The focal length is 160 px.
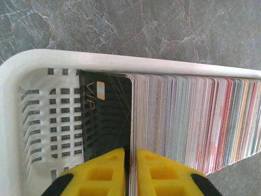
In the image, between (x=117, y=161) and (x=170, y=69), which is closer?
(x=117, y=161)

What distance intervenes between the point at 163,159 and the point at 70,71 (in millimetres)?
86

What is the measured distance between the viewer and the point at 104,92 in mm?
95

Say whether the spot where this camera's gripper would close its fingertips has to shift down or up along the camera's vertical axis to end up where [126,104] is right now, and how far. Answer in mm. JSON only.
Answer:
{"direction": "up", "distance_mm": 31}

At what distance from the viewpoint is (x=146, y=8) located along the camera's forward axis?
14.0 centimetres

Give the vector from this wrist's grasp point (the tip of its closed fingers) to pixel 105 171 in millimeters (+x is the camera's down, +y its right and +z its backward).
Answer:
(-2, -12, 22)

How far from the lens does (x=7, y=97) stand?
0.071m

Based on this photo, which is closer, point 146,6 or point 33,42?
point 33,42

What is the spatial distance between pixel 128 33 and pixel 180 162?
11.1 centimetres

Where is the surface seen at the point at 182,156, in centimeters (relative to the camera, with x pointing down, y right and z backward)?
(4.3, 3.6, -11.3)

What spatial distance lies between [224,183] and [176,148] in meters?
0.248

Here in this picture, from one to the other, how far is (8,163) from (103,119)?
5.1 cm

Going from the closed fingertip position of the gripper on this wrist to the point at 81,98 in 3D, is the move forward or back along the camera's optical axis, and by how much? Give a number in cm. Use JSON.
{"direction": "forward", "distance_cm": 2.8}

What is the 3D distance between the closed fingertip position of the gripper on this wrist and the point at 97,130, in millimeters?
31

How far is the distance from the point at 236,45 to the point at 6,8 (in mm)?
250

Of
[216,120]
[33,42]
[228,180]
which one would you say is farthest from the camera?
[228,180]

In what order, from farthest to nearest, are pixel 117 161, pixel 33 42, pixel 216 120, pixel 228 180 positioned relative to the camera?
pixel 228 180 > pixel 216 120 > pixel 33 42 > pixel 117 161

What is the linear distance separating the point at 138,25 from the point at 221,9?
4.60 inches

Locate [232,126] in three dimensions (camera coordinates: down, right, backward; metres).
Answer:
(0.027, 0.089, -0.141)

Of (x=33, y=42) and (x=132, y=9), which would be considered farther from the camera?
(x=132, y=9)

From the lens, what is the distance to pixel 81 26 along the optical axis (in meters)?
0.117

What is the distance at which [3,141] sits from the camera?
74 millimetres

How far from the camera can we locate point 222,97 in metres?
0.124

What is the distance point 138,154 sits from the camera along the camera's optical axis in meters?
0.082

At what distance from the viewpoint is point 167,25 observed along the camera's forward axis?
0.506 feet

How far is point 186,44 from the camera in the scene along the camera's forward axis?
0.561 ft

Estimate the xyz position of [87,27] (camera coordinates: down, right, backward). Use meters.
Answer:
(-0.052, -0.034, -0.119)
